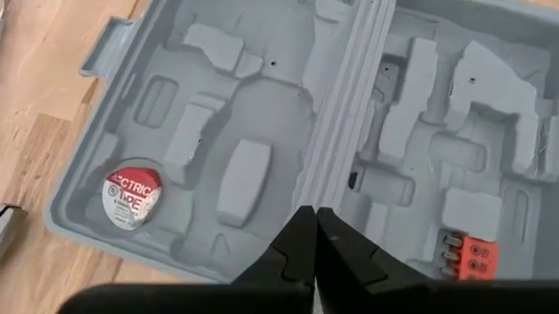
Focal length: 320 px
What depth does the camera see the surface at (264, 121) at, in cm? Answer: 19.2 cm
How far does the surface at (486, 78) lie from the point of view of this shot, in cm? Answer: 18.2 cm
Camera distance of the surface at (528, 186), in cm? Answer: 17.3 cm
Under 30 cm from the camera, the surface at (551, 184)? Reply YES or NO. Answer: YES
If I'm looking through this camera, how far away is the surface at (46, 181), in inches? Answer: 7.6 in
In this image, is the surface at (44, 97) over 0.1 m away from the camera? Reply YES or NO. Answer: YES
